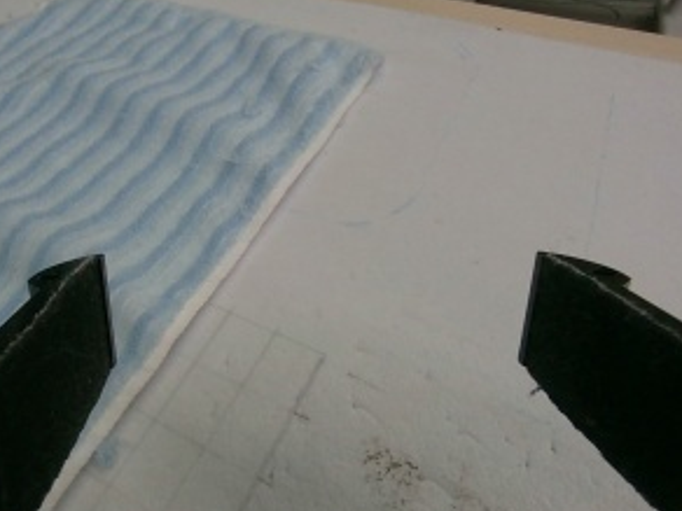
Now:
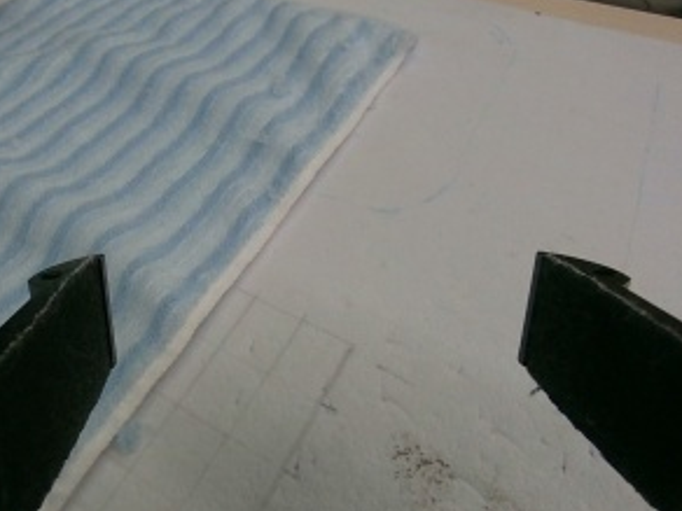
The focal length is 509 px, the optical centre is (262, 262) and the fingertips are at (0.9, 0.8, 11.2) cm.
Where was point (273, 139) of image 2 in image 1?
[245, 158]
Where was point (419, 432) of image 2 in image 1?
[388, 437]
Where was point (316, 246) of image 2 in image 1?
[288, 260]
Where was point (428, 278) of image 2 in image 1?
[396, 287]
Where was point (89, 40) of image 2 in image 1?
[67, 68]
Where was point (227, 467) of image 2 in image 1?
[204, 478]
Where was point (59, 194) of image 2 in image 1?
[38, 219]
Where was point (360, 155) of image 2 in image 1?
[330, 171]
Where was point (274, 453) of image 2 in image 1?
[249, 463]
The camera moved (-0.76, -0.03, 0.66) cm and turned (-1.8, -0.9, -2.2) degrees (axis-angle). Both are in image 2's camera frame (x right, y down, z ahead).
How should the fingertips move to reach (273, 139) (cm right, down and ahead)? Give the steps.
In image 1: (245, 158)
Lens distortion: small
With the camera's turn undone = (245, 158) rotated by (1.8, 0.9, 2.2) degrees = (257, 141)
Disparity in x = 257 − 273 = -16 px
Pixels from centre = 257 − 262 = -5 px
Depth = (focal length × move right − pixels from centre × move ahead) / disparity = (509 × (-0.76) − (-5) × 0.66) / (-16) = (-386.84 − (-3.3)) / (-16) = -383.54 / (-16) = 24.0 cm
Right of the camera = (x − centre x) × depth / focal length = (273 − 262) × 24.0 / 509 = 0.5 cm
Down from the camera = (y − centre y) × depth / focal length = (139 − 262) × 24.0 / 509 = -5.8 cm
Offset = (right, down, depth) − fingertips = (0.5, -5.8, 24.0) − (0.9, 0.8, 11.2) = (-0.4, -6.6, 12.8) cm
Is that point where the fingertips would close? no
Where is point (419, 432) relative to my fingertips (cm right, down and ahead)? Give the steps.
In image 1: (388, 437)
Lens distortion: small
With the camera's turn undone = (388, 437) rotated by (1.8, 0.9, 2.2) degrees = (389, 425)
Disparity in x = 389 − 419 = -30 px
Pixels from centre = 389 − 262 = 127 px
Depth = (focal length × move right − pixels from centre × move ahead) / disparity = (509 × (-0.76) − 127 × 0.66) / (-30) = (-386.84 − 83.82) / (-30) = -470.66 / (-30) = 15.7 cm
Right of the camera = (x − centre x) × depth / focal length = (419 − 262) × 15.7 / 509 = 4.8 cm
Down from the camera = (y − centre y) × depth / focal length = (432 − 262) × 15.7 / 509 = 5.2 cm
Offset = (right, down, depth) − fingertips = (4.8, 5.2, 15.7) − (0.9, 0.8, 11.2) = (3.9, 4.4, 4.5) cm
Is that point where the fingertips would close? no
